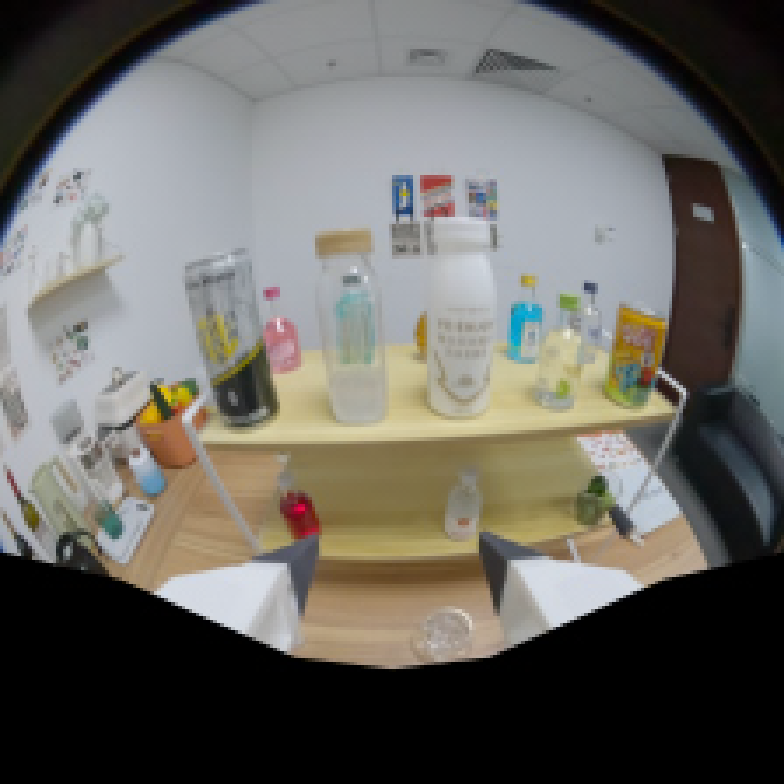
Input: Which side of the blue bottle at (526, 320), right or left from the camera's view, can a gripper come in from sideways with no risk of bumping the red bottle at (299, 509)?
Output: right
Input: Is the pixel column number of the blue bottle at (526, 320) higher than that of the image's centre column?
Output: yes
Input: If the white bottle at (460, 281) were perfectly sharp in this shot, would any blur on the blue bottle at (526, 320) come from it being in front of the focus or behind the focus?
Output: behind the focus
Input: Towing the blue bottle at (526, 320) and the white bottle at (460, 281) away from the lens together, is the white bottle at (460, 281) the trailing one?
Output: yes
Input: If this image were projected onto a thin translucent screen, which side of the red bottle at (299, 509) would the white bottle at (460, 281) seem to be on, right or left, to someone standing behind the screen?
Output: left
